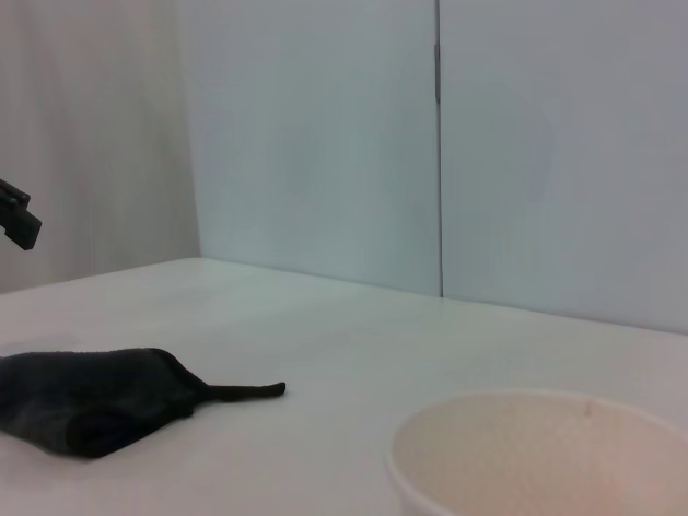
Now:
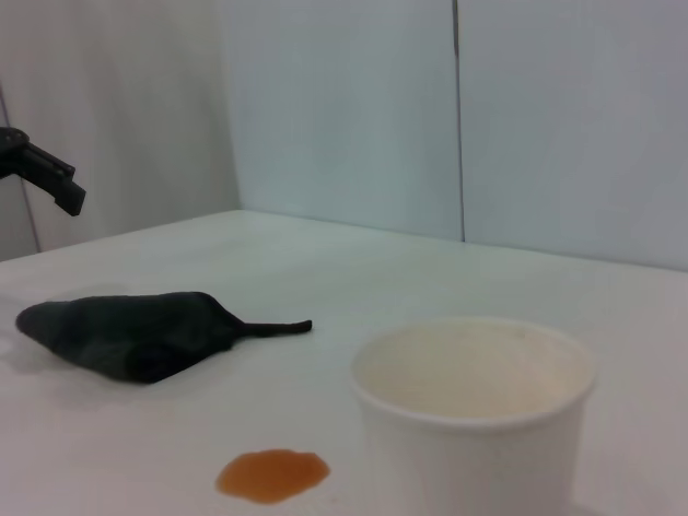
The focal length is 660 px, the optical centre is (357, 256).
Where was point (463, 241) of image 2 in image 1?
[441, 296]
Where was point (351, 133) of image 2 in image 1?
[324, 180]
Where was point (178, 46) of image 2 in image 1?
[139, 87]
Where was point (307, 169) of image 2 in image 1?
[275, 217]
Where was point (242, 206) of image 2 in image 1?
[202, 253]
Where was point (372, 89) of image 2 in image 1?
[347, 135]
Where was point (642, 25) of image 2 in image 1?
[638, 76]
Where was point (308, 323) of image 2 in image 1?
[282, 385]
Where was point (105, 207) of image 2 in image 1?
[51, 252]
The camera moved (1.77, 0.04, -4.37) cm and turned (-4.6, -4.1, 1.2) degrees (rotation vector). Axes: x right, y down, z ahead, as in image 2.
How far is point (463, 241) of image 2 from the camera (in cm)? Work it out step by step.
Same point in image 1: (441, 296)
Lens distortion: small
Without the rotation = (441, 296) rotated by (4.6, 4.1, -1.2) degrees = (490, 241)
Shift in x = 490 - 463 = 27 px
Pixels from centre = 490 - 357 = 133 px
Depth = (focal length * move right - pixels from centre * move ahead) / shift = (660 * 1.77 - 133 * (-4.37)) / 27 = (1168.2 - (-581.21)) / 27 = 1749.41 / 27 = 64.8 cm
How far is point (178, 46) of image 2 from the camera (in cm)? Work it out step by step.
Same point in image 1: (139, 87)
Lens distortion: small
Without the rotation = (139, 87) rotated by (4.6, 4.1, -1.2) degrees = (182, 38)
Shift in y = 38 - 46 = -8 px, too small to triangulate
Depth by eye: about 102.8 cm
